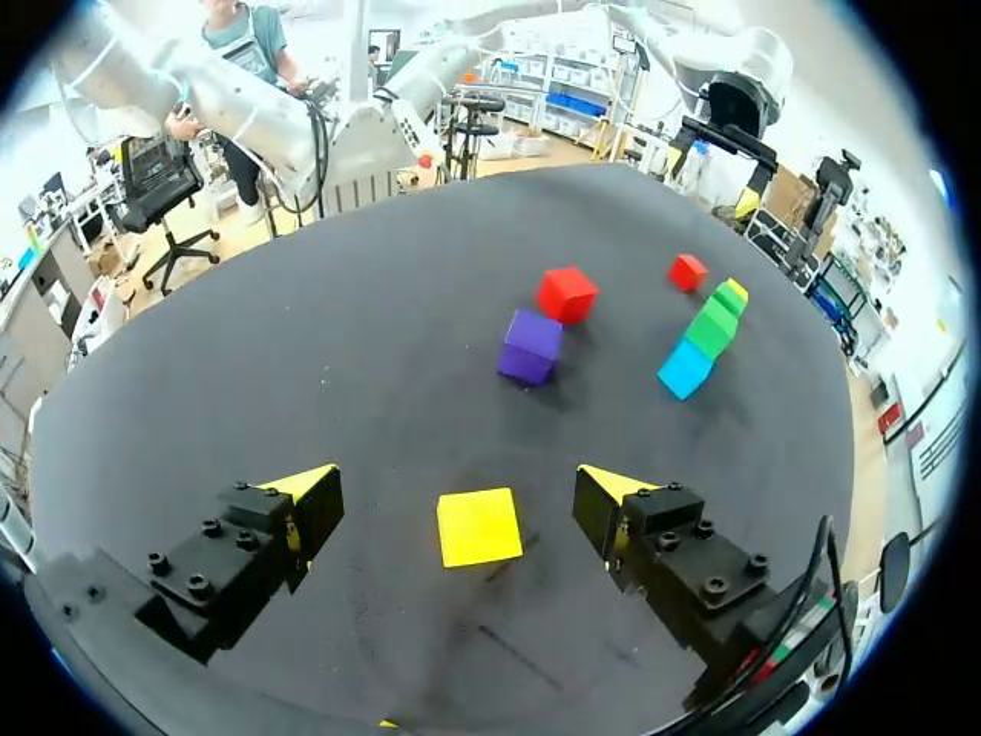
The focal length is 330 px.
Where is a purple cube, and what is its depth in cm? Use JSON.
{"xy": [529, 353], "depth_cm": 17.6}
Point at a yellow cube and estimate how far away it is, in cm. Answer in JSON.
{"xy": [479, 522], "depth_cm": 11.4}
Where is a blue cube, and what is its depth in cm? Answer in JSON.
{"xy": [685, 368], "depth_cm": 19.5}
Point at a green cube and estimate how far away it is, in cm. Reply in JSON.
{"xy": [713, 325], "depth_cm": 17.5}
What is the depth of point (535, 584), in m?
0.12
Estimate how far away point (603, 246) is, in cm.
32.0
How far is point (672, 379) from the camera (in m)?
0.20
